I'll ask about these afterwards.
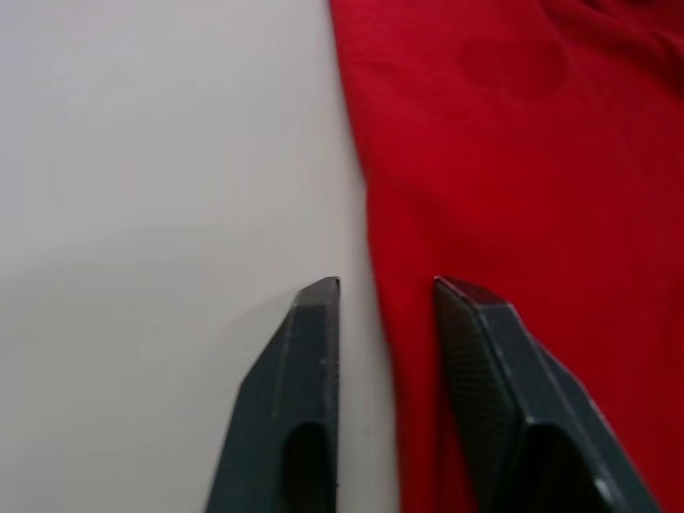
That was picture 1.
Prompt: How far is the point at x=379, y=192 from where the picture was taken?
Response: ~11.1 cm

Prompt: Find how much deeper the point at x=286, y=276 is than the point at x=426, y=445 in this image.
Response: ~3.1 cm

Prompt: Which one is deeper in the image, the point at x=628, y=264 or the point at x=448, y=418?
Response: the point at x=628, y=264

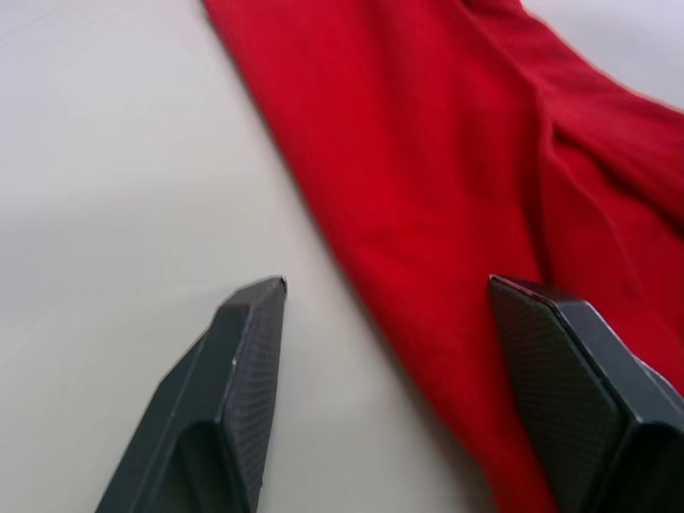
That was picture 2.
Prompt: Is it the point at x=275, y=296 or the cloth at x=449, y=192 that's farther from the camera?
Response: the cloth at x=449, y=192

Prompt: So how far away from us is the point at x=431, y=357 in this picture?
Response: ~8.3 cm

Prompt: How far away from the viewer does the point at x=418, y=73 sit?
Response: ~14.2 cm

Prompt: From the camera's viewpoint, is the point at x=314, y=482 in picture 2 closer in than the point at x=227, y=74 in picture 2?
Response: yes

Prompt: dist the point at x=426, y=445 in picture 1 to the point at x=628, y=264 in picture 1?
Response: ~7.1 cm

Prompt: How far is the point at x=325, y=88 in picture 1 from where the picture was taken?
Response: ~15.9 cm

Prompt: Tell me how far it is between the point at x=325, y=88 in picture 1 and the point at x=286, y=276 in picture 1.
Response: ~8.5 cm

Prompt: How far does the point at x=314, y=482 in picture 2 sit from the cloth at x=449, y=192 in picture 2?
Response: ~7.6 cm

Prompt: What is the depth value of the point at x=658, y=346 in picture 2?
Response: ~9.1 cm

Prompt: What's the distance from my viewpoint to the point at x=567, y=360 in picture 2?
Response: ~6.5 cm

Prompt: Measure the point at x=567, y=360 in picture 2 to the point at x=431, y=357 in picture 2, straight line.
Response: ~2.5 cm

